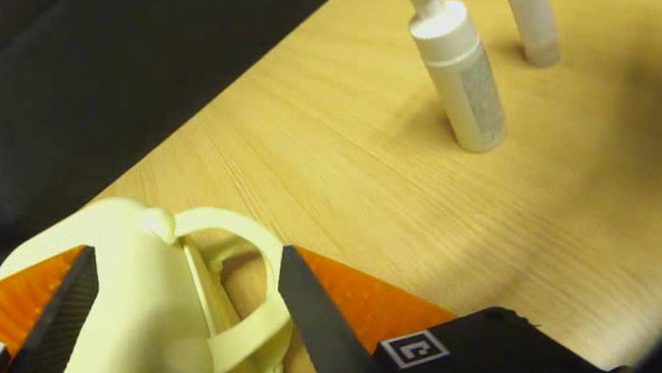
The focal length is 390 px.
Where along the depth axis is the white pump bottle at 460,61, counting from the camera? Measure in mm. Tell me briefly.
236 mm or so.

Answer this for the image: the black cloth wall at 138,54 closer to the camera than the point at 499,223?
nope

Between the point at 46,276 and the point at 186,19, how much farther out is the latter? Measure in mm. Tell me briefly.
408 mm farther.

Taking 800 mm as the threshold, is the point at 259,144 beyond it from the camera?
nope

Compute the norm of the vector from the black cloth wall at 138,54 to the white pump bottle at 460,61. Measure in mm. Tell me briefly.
Best guess: 484 mm.

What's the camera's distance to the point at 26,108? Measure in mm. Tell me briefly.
I'd estimate 442 mm.

